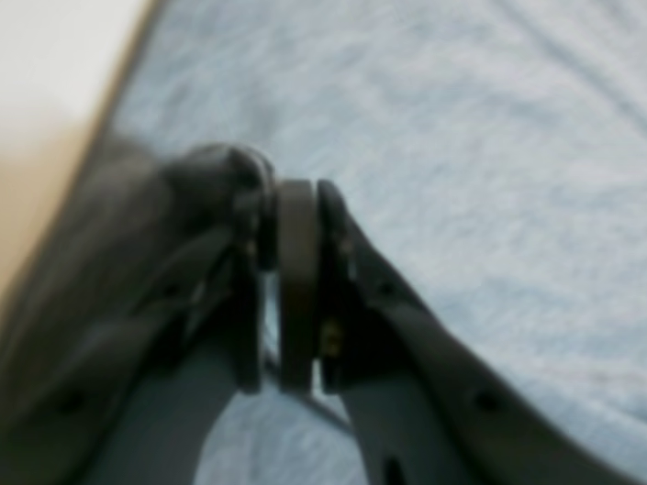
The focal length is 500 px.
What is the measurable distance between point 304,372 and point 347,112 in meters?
0.099

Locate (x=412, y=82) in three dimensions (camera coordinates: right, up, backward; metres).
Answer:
(0.032, 0.059, -0.185)

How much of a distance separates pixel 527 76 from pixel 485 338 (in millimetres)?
114

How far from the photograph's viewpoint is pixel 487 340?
0.187m

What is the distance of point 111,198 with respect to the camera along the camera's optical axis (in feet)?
0.392

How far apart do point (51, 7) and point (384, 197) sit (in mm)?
113

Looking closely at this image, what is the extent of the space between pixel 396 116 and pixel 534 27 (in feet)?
0.309

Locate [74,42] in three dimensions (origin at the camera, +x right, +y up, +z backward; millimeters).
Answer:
(-64, 51, -123)

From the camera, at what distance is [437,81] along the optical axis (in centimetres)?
19.1

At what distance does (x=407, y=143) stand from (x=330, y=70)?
38mm

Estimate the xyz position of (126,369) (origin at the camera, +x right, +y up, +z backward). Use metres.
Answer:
(-0.027, -0.017, -0.065)

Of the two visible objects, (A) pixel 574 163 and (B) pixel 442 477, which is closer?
(B) pixel 442 477

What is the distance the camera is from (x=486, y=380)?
2.70 inches

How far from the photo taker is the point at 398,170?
0.580ft

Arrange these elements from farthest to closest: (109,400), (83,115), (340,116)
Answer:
(340,116) > (83,115) > (109,400)

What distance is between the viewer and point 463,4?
20.4 cm

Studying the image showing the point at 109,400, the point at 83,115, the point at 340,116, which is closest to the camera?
the point at 109,400

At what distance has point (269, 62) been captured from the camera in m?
0.155

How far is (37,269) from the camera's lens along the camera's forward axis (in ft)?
0.365

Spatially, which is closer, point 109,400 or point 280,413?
point 109,400

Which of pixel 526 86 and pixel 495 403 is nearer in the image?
pixel 495 403

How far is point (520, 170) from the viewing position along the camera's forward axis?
0.685 feet
